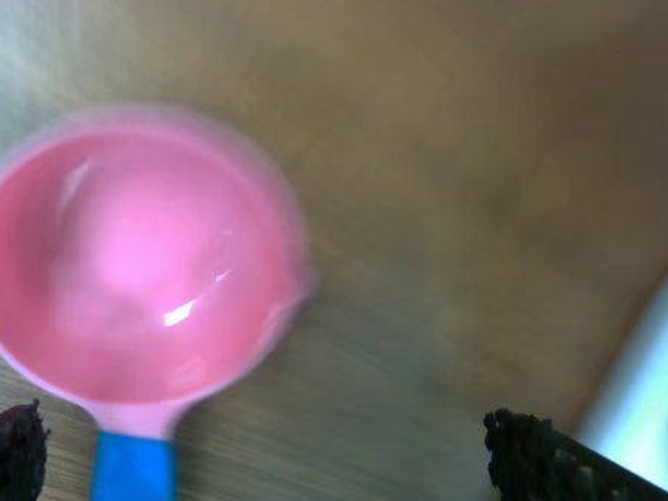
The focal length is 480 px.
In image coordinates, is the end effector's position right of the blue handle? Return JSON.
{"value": true}

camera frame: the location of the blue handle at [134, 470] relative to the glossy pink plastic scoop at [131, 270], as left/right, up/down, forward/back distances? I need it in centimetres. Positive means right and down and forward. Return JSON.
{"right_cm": 0.4, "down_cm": 5.2, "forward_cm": -1.2}

